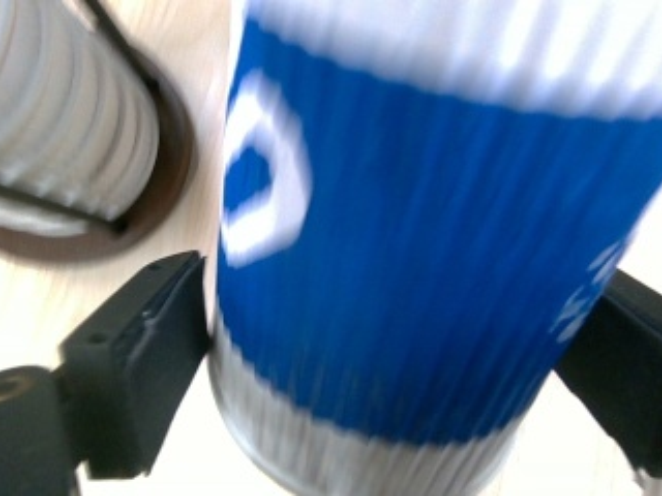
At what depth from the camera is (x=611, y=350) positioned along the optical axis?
0.225 ft

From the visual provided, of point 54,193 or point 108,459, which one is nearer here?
point 108,459

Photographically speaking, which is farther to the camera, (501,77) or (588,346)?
(588,346)

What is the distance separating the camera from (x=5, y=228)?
0.616 feet

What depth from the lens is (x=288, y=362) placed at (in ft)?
0.229

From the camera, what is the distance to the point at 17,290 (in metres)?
0.195

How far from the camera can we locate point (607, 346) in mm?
70

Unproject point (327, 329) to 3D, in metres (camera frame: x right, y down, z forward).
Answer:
(0.000, 0.012, 0.063)

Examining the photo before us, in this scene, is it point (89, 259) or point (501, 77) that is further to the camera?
point (89, 259)

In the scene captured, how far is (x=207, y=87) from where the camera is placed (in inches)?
8.25

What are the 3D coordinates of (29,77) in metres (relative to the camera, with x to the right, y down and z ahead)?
(-0.076, -0.043, 0.113)

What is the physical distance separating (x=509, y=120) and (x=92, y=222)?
160 millimetres

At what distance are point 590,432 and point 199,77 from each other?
23.9 centimetres

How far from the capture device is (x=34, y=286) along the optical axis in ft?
0.641

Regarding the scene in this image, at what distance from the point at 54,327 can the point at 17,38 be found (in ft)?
0.427

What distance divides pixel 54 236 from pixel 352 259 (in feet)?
0.580

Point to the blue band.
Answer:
(427, 257)

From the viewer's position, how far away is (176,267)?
0.295ft
